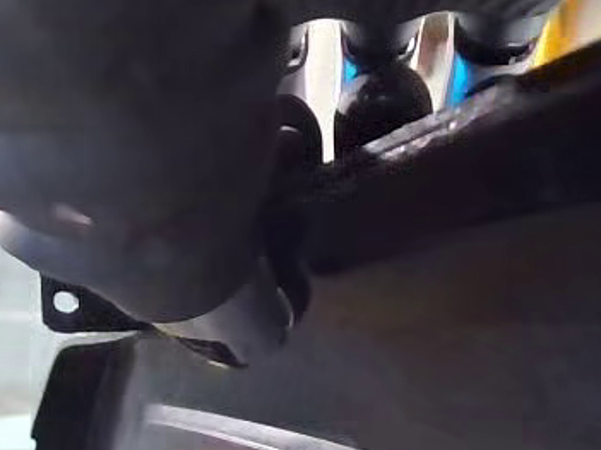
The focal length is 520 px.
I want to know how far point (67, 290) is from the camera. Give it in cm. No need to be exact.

15

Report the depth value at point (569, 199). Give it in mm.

73

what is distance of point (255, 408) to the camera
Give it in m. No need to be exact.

0.13

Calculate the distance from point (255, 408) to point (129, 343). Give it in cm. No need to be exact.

7

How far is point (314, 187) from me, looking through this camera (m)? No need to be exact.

0.09

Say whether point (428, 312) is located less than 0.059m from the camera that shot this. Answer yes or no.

No.

